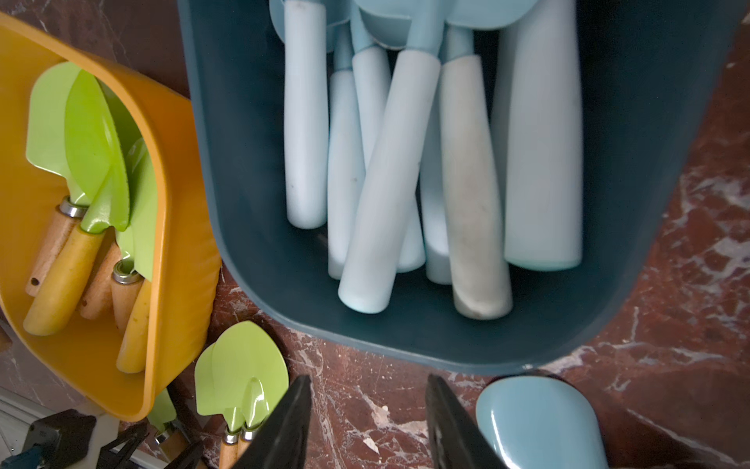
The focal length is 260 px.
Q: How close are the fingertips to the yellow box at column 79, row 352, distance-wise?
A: 28 centimeters.
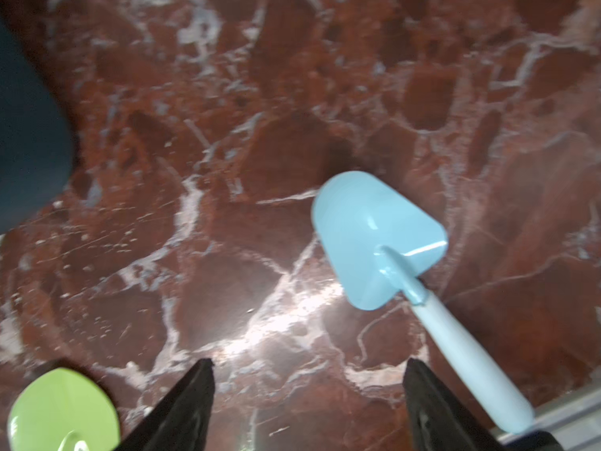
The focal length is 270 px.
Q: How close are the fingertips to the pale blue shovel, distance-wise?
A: 10 centimeters.
